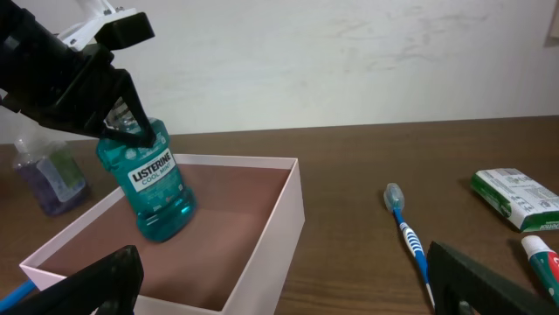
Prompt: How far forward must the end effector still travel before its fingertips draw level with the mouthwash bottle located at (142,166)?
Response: Looks like 0.193m.

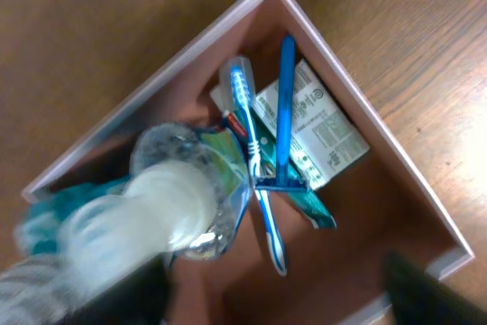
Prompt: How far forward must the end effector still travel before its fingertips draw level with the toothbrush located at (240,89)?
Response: Looks like 0.138m.

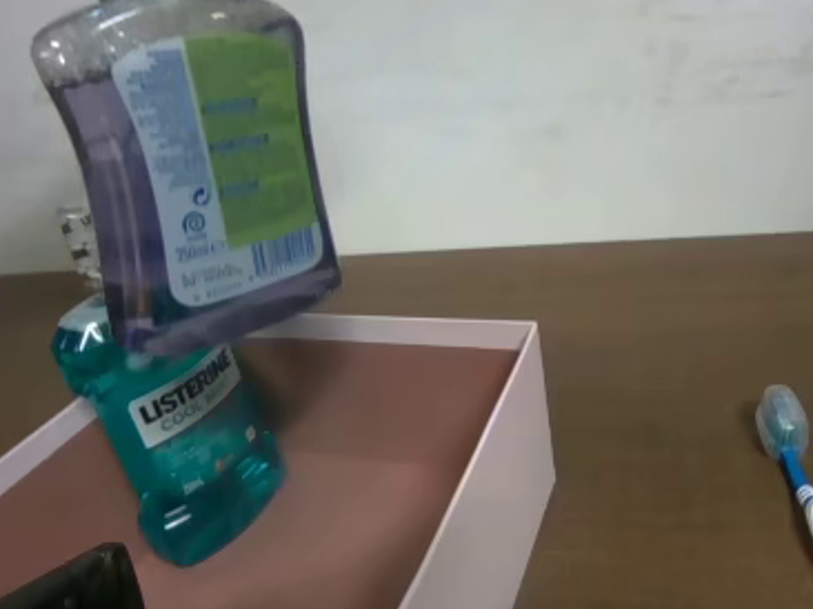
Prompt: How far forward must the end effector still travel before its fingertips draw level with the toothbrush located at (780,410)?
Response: Looks like 0.236m.

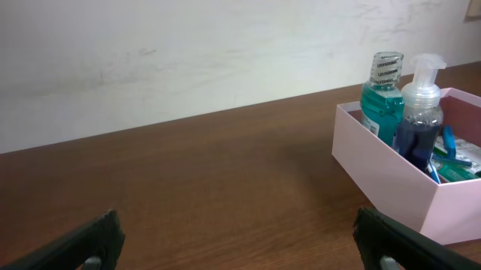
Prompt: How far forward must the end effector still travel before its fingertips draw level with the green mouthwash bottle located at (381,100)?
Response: Looks like 0.209m.

